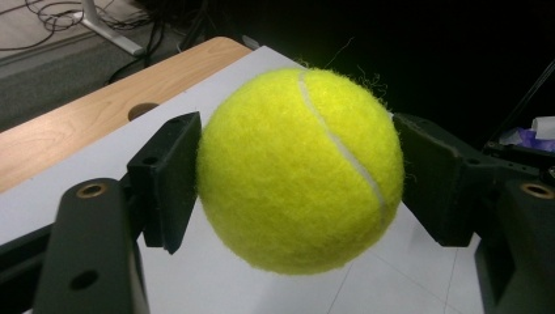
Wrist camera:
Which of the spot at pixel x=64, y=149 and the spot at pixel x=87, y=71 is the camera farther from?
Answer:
The spot at pixel x=87, y=71
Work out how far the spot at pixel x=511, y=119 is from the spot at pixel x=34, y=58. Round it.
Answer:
79 inches
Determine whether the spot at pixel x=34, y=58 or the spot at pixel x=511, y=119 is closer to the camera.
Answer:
The spot at pixel x=511, y=119
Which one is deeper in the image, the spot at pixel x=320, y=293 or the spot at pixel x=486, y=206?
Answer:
The spot at pixel x=320, y=293
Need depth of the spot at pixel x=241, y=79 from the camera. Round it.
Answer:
18 inches
